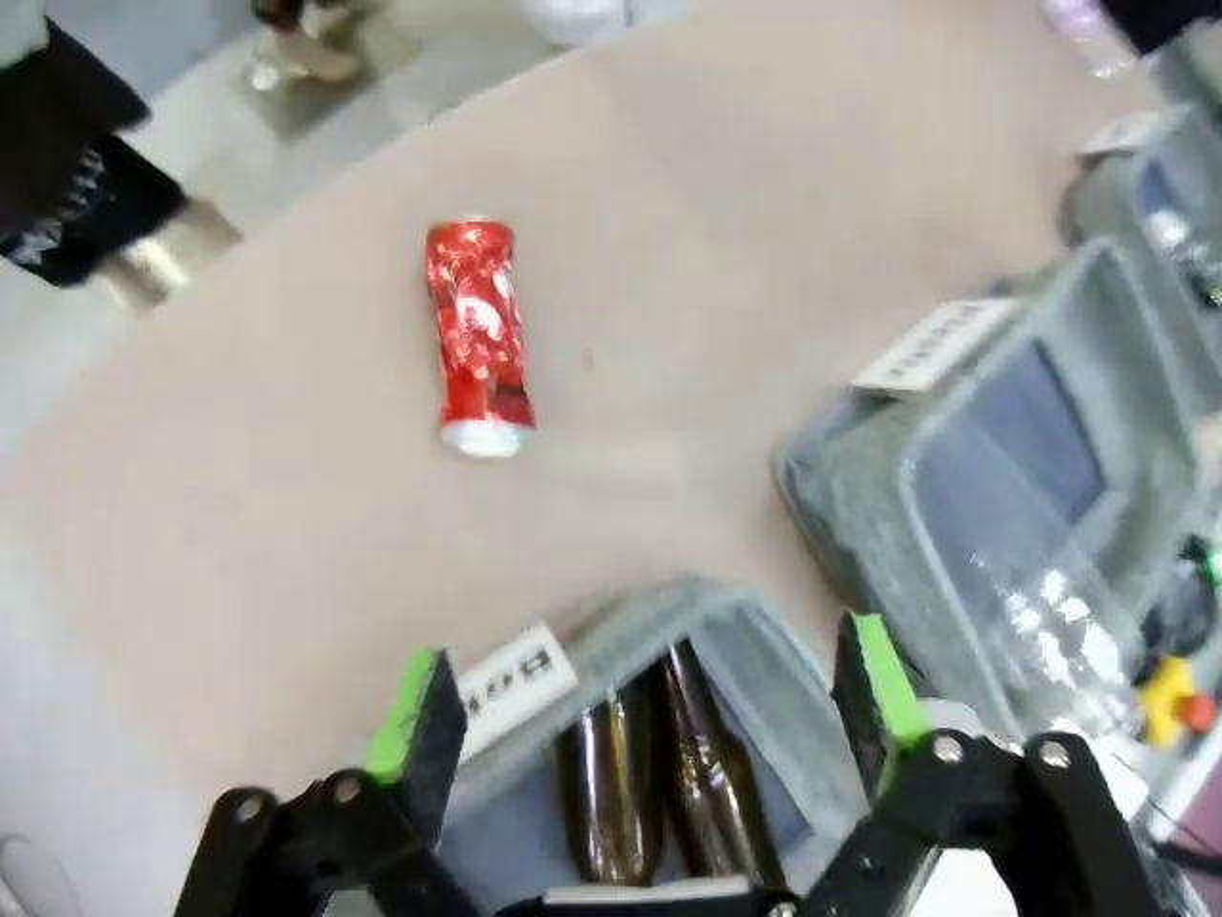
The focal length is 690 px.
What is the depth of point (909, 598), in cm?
32.9
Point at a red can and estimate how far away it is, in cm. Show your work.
Location: (480, 335)
Opposite edges: (469, 221), (490, 457)
Span in pixels = √((490 − 469)² + (457 − 221)²) = 237 px
True span ≈ 12.7 cm
Distance = focal length × true span / span in pixels = 690 × 12.7 / 237 = 37.0 cm
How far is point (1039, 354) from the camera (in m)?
0.46
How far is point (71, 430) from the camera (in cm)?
33.6
